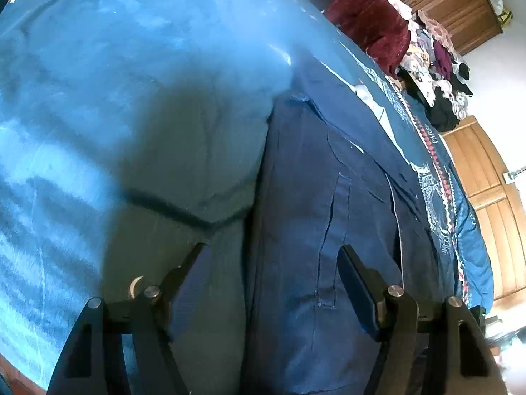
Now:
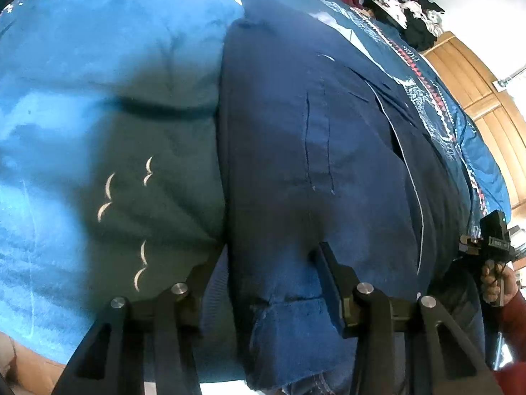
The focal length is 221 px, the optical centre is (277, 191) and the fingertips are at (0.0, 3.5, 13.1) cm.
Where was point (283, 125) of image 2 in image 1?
[306, 239]
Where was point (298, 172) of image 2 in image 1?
[309, 289]
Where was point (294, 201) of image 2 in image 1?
[302, 320]
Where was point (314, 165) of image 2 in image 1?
[323, 281]
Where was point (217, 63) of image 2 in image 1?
[258, 157]
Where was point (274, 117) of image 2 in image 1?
[300, 231]
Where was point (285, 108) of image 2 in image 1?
[312, 219]
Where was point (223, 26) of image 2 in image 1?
[269, 96]
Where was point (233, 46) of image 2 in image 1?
[276, 132]
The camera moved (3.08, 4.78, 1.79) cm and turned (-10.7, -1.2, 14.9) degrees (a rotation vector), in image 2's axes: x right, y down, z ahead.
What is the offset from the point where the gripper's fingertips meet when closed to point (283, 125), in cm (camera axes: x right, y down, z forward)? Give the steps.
In image 1: (306, 239)
Lens distortion: small
With the camera's turn undone = (306, 239) rotated by (10.7, 1.2, -14.9) degrees = (316, 188)
Disparity in y = 188 - 125 = 63 px
Pixels from centre = 188 - 191 = -3 px
Depth = (focal length · move down - pixels from centre · move ahead) / disparity = (221 · 4.78 - (-3) · 1.79) / 63 = (1056.38 - (-5.37)) / 63 = 1061.75 / 63 = 16.9 cm
Right of the camera ≈ 0.5 cm
Down from the camera ≈ -5.3 cm
Offset = (right, down, depth) - fingertips = (0.5, -5.3, 16.9) - (0.0, 3.5, 13.1) = (0.5, -8.8, 3.8) cm
Between the fingers? no
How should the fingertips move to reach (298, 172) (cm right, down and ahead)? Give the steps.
In image 1: (309, 289)
Lens distortion: too large to triangulate
Depth by eye ≈ 15.4 cm
Right of the camera = (x - centre x) · depth / focal length = (298 - 277) · 15.4 / 221 = 1.5 cm
Down from the camera = (y - centre y) · depth / focal length = (172 - 191) · 15.4 / 221 = -1.3 cm
Offset = (right, down, depth) - fingertips = (1.5, -1.3, 15.4) - (0.0, 3.5, 13.1) = (1.5, -4.8, 2.3) cm
Between the fingers? no
